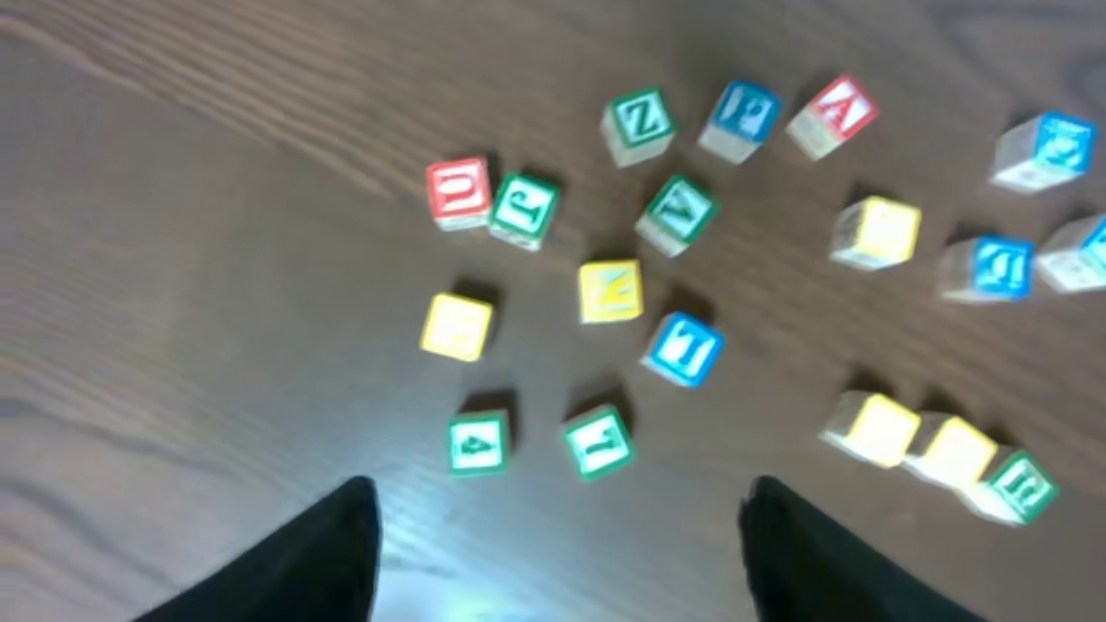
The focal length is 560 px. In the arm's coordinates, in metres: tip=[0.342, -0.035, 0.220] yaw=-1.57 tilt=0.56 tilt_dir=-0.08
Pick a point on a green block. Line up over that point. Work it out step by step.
Green block: pixel (597, 437)
Spot straight below the gripper: (534, 409)
Offset right in the picture ≈ 0.032 m
Offset up in the picture ≈ -0.012 m
Picture right, in the arm's axes = (cos(yaw), sin(yaw)) = (cos(-1.57), sin(-1.57)) = (0.001, -1.000)
Picture up, in the arm's axes = (-sin(yaw), cos(yaw)) = (1.000, 0.001)
Move = offset right × picture right + offset up × picture up = 0.032 × (0.001, -1.000) + (-0.012) × (1.000, 0.001) = (-0.012, -0.032) m
Target = tip + move = (0.342, -0.035) + (-0.012, -0.032) = (0.330, -0.067) m
Length of the move = √((-0.012)² + (-0.032)²) = 0.034 m
Lined up to begin with (within 0.02 m)? 0.034 ≥ 0.02, so no
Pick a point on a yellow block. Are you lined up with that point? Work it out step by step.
Yellow block: pixel (458, 320)
Spot straight below the gripper: (534, 409)
Offset right in the picture ≈ -0.041 m
Offset up in the picture ≈ 0.048 m
Picture right, in the arm's axes = (cos(yaw), sin(yaw)) = (cos(-1.57), sin(-1.57)) = (0.001, -1.000)
Picture up, in the arm's axes = (-sin(yaw), cos(yaw)) = (1.000, 0.001)
Move = offset right × picture right + offset up × picture up = -0.041 × (0.001, -1.000) + 0.048 × (1.000, 0.001) = (0.048, 0.041) m
Target = tip + move = (0.342, -0.035) + (0.048, 0.041) = (0.390, 0.006) m
Length of the move = √(0.048² + 0.041²) = 0.063 m
Lined up (within 0.02 m)? 0.063 ≥ 0.02, so no
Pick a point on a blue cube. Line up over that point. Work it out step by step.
Blue cube: pixel (685, 348)
Spot straight below the gripper: (534, 409)
Offset right in the picture ≈ 0.079 m
Offset up in the picture ≈ 0.035 m
Picture right, in the arm's axes = (cos(yaw), sin(yaw)) = (cos(-1.57), sin(-1.57)) = (0.001, -1.000)
Picture up, in the arm's axes = (-sin(yaw), cos(yaw)) = (1.000, 0.001)
Move = offset right × picture right + offset up × picture up = 0.079 × (0.001, -1.000) + 0.035 × (1.000, 0.001) = (0.035, -0.079) m
Target = tip + move = (0.342, -0.035) + (0.035, -0.079) = (0.377, -0.114) m
Length of the move = √(0.035² + (-0.079)²) = 0.086 m
Lined up to begin with (within 0.02 m)? 0.086 ≥ 0.02, so no
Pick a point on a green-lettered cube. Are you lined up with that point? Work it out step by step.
Green-lettered cube: pixel (640, 128)
Spot straight below the gripper: (534, 409)
Offset right in the picture ≈ 0.055 m
Offset up in the picture ≈ 0.155 m
Picture right, in the arm's axes = (cos(yaw), sin(yaw)) = (cos(-1.57), sin(-1.57)) = (0.001, -1.000)
Picture up, in the arm's axes = (-sin(yaw), cos(yaw)) = (1.000, 0.001)
Move = offset right × picture right + offset up × picture up = 0.055 × (0.001, -1.000) + 0.155 × (1.000, 0.001) = (0.155, -0.055) m
Target = tip + move = (0.342, -0.035) + (0.155, -0.055) = (0.497, -0.090) m
Length of the move = √(0.155² + (-0.055)²) = 0.164 m
Lined up (within 0.02 m)? 0.164 ≥ 0.02, so no
